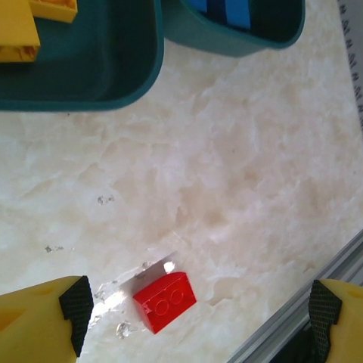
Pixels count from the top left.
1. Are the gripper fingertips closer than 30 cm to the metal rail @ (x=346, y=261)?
No
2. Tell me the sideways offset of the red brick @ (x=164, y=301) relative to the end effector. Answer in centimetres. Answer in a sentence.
Relative to the jaws, the side-to-side position of the red brick @ (x=164, y=301) is 3.1 cm to the left.
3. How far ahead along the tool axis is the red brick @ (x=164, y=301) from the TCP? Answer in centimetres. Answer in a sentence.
The remaining forward travel before the fingers are even with the red brick @ (x=164, y=301) is 11.5 cm.
